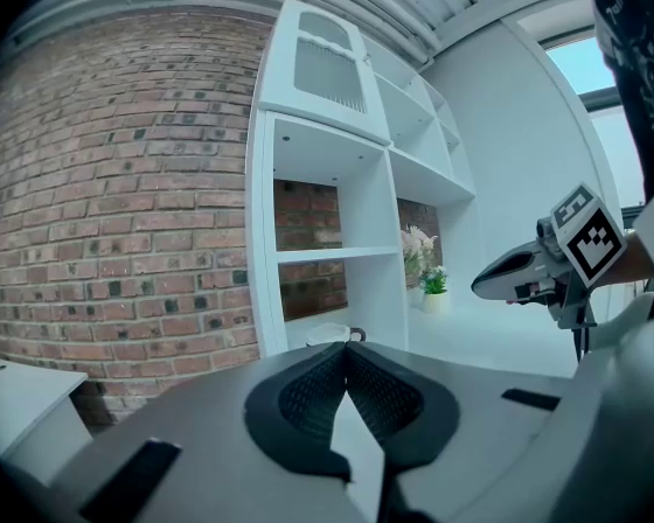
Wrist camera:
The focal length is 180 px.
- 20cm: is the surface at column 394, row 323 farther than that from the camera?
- Yes.
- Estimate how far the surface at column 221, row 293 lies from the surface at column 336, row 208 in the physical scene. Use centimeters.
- About 49.1cm.
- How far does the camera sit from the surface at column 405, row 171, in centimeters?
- About 48.3cm.
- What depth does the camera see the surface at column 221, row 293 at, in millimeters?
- About 469mm.
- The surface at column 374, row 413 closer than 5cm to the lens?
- No.
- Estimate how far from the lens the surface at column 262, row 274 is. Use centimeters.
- About 23.6cm.
